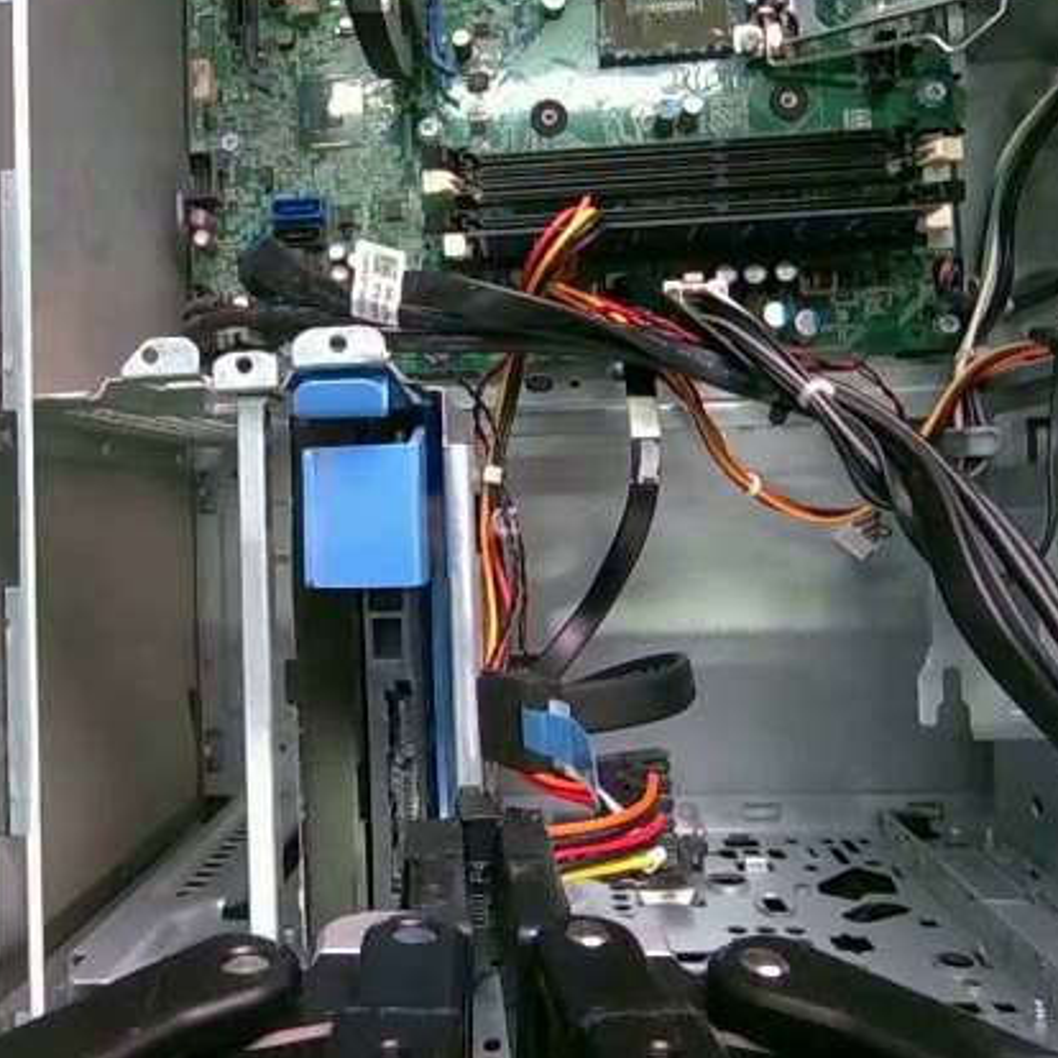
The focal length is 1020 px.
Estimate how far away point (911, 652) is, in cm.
32.3
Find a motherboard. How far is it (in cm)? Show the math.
Location: (453, 39)
Endpoints: (190, 98), (957, 98)
Size in pixels = 957 - 190 = 767 px
True size ~ 24.3 cm
Distance from the camera = focal length * true size / size in pixels = 1020 * 24.3 / 767 = 32.3 cm
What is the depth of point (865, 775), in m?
0.323
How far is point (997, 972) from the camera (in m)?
0.219
